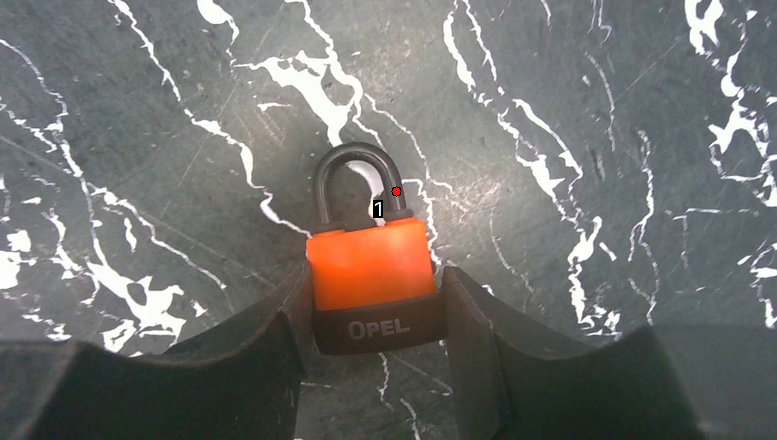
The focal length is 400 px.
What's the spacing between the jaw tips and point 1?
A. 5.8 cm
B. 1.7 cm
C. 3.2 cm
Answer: C.
